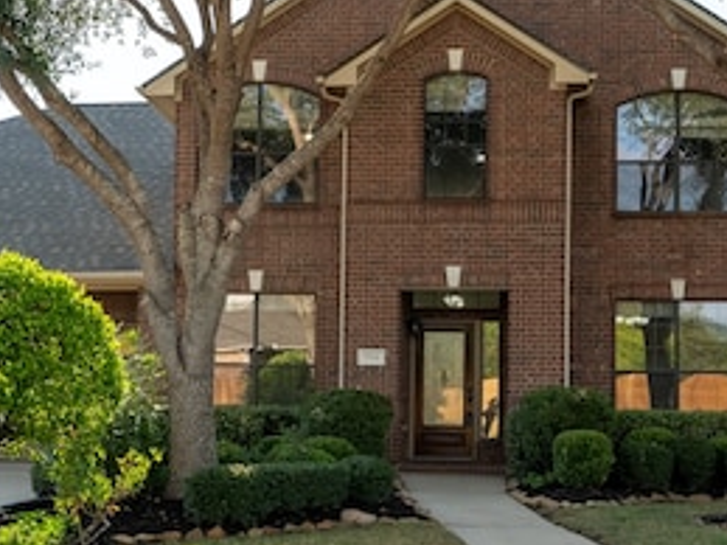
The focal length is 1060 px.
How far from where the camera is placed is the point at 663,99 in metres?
17.2

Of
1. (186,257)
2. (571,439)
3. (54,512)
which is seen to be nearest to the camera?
(54,512)

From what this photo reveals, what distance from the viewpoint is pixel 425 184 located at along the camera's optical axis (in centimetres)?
1633

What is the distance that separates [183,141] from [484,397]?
246 inches

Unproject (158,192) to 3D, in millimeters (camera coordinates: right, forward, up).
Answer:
(-3729, 19367, 1425)

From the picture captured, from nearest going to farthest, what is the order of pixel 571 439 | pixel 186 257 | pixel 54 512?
pixel 54 512, pixel 186 257, pixel 571 439

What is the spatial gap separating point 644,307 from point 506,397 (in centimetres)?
266

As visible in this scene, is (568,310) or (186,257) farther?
(568,310)

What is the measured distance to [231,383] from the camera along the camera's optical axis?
661 inches

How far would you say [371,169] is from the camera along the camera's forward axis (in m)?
16.4

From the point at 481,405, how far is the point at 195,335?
736cm

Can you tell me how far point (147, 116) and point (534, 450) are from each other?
499 inches

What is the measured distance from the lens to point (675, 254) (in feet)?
54.4

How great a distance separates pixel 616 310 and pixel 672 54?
4.16 metres

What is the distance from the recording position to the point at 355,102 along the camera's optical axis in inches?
454

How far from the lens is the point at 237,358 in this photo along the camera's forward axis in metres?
16.7

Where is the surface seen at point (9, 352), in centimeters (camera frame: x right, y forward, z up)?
(-299, 887, -68)

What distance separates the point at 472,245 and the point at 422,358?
2.18 m

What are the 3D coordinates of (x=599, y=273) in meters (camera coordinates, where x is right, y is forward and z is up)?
(3.66, 16.67, -0.05)

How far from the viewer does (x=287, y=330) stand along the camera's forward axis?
16441 millimetres

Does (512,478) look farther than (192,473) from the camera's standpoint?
Yes

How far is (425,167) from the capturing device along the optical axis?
16372 millimetres
